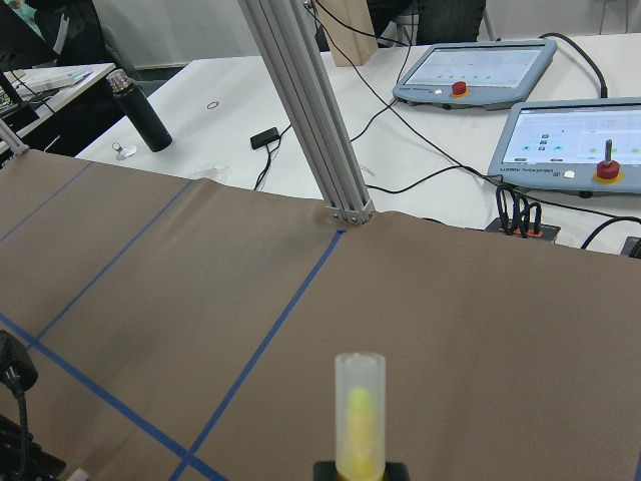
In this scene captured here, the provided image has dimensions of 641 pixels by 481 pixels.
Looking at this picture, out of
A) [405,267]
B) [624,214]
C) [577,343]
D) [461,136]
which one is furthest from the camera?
[461,136]

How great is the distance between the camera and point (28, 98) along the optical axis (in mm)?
2018

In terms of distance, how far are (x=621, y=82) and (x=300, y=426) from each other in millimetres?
839

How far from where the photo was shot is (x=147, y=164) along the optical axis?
1287 mm

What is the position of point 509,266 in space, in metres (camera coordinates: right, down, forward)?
(0.221, 0.032, 0.542)

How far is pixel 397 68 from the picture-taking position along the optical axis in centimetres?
118.5

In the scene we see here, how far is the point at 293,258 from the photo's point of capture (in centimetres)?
67.5

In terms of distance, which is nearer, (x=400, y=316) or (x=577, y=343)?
(x=577, y=343)

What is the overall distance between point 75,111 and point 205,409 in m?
1.936

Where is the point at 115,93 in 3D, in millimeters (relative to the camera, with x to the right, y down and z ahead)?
(-533, -377, 1200)

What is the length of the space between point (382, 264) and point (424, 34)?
93.0 centimetres

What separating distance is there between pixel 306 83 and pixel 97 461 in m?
0.508

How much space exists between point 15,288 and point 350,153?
0.705 m

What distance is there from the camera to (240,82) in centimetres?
146.1

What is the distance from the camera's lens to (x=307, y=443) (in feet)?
1.569

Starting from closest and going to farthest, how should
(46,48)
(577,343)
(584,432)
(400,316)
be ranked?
(584,432) < (577,343) < (400,316) < (46,48)

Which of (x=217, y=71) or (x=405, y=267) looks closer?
(x=405, y=267)

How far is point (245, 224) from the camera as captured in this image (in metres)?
0.769

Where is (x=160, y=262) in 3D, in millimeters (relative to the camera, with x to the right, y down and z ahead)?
(-269, 39, 778)

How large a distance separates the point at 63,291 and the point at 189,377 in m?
0.375

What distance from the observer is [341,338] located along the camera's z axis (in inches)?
21.78

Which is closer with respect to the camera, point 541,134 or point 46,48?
point 541,134

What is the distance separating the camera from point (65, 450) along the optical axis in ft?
1.888
